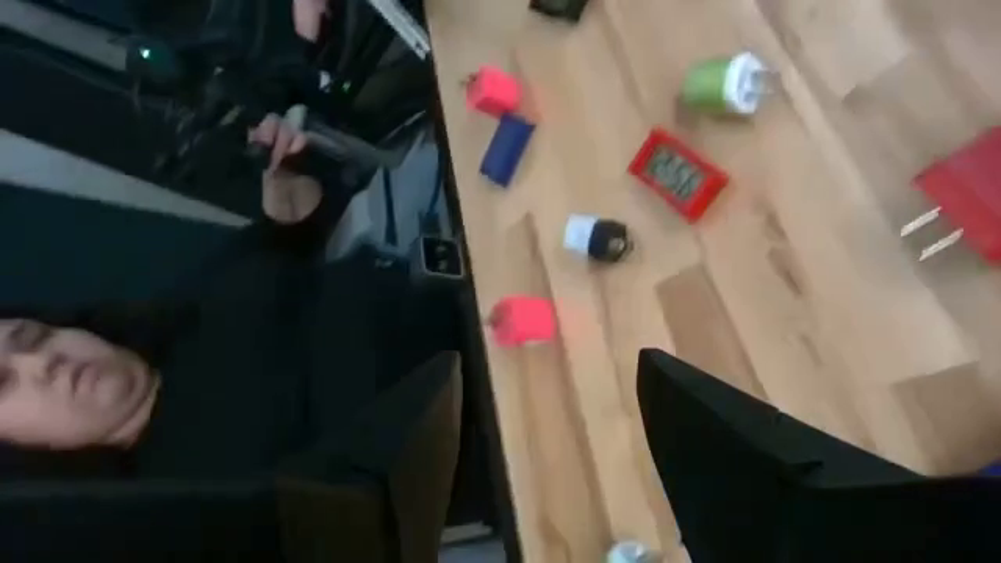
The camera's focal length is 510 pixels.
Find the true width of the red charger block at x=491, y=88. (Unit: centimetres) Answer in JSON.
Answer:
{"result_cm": 5.2}
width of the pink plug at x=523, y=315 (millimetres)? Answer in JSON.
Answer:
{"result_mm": 51}
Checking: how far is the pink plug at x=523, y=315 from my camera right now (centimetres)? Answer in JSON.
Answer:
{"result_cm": 39.2}
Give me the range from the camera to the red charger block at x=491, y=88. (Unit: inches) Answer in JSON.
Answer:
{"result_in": 18.5}
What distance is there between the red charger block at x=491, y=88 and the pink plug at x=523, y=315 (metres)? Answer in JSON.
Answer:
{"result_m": 0.221}
